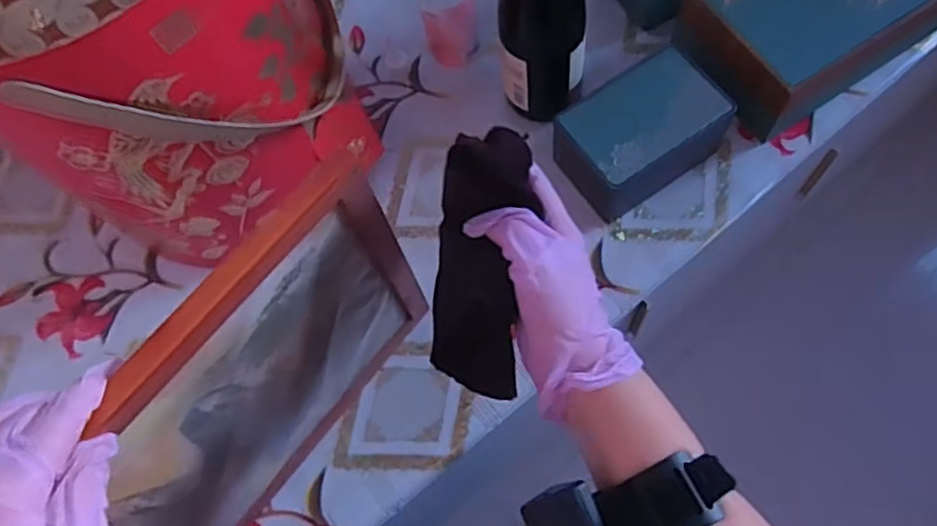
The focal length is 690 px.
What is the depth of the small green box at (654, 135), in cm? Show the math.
Edge pixels: (569, 180), (712, 83)
Actual size: about 16.8 cm
Apparent size = sqrt((712 - 569)^2 + (180 - 83)^2) = 173 px
Distance from the camera = focal length * actual size / apparent size = 690 * 16.8 / 173 = 67.0 cm
